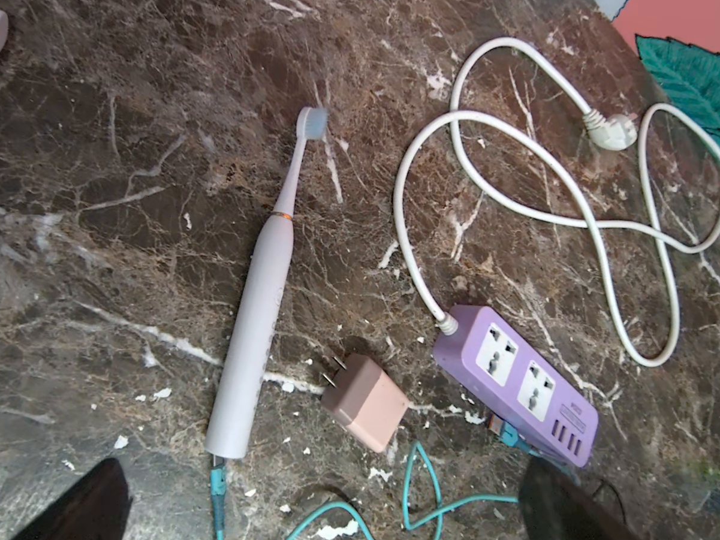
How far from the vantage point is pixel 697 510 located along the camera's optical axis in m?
0.499

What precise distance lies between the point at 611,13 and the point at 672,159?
7.32 inches

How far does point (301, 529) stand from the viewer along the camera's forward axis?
25.7cm

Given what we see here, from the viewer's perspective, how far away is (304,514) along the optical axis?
0.873 ft

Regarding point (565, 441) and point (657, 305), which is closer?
point (565, 441)

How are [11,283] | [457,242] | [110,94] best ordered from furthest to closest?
[457,242], [110,94], [11,283]

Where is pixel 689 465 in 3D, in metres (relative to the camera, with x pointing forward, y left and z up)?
(0.498, -0.362, -0.202)

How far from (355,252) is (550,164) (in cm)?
21.5

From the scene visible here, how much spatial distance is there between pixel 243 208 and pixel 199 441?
0.136 meters

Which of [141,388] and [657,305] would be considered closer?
[141,388]

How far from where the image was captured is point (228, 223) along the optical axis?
252 mm

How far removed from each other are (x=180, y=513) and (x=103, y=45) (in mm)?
260

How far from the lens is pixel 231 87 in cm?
25.8

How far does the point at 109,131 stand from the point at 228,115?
72 millimetres

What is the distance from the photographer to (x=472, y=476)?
1.114 ft

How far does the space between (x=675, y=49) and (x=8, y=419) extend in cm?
74.3

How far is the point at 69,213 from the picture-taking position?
0.207 metres

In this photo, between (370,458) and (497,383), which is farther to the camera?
(497,383)

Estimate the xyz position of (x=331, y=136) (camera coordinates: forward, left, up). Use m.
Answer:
(0.294, 0.023, 0.093)

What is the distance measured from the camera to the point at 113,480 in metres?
0.087

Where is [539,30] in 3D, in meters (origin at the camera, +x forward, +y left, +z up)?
(0.426, -0.182, 0.232)

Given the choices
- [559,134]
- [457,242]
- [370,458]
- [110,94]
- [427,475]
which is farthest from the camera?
[559,134]

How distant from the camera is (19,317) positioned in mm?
193
